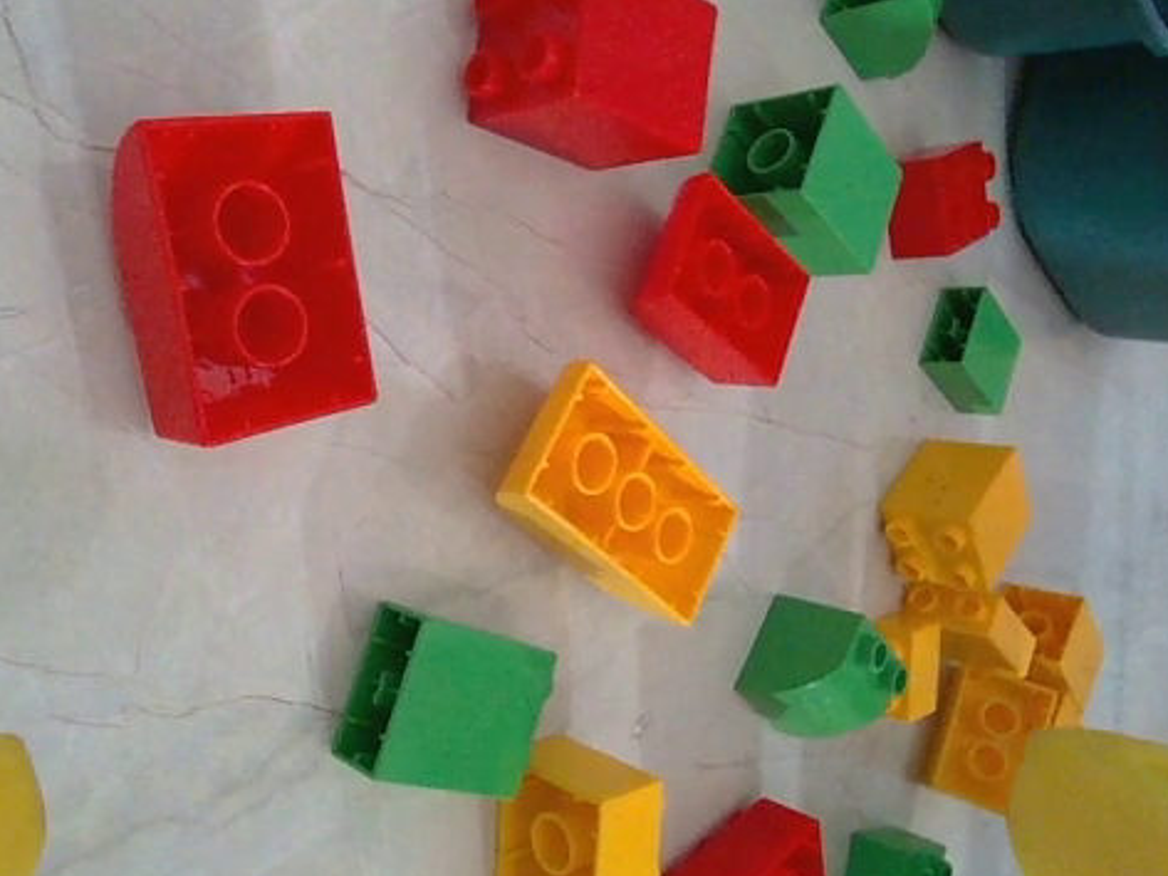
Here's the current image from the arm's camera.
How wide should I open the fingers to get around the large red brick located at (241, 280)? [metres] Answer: around 0.036 m
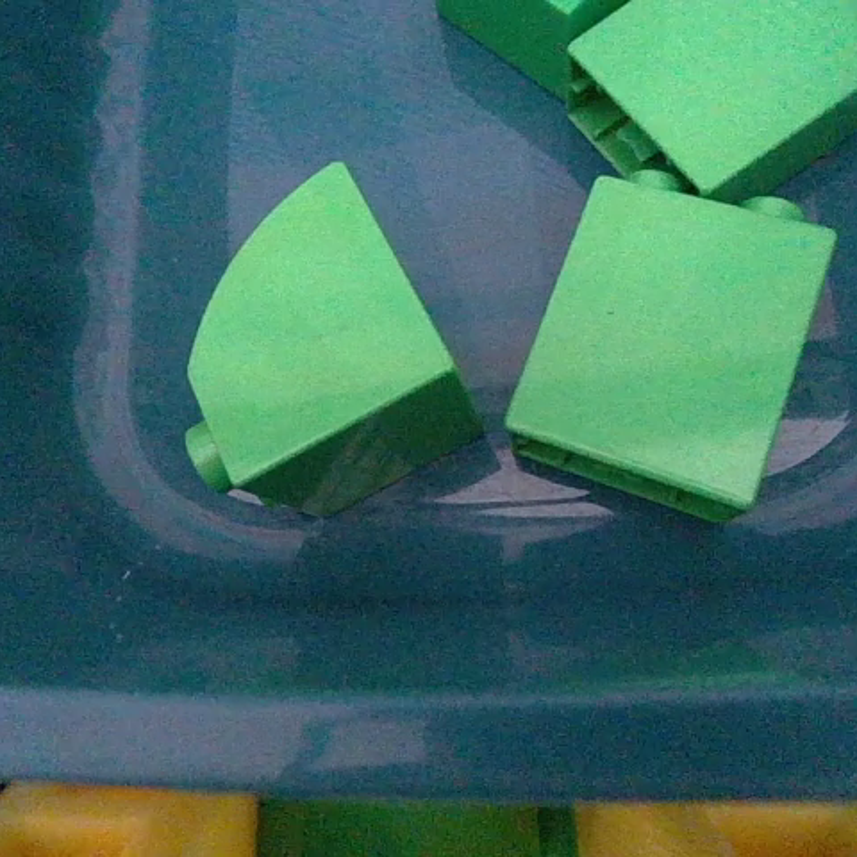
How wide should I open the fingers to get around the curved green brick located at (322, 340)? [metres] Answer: around 0.029 m
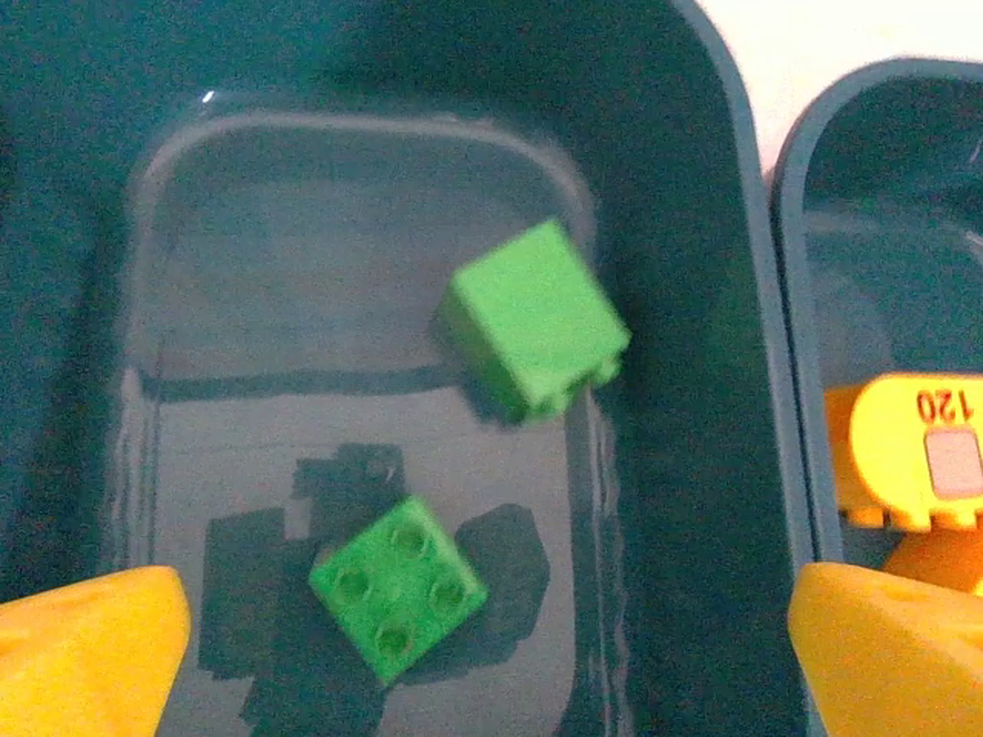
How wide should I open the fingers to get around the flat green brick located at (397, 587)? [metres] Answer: around 0.032 m
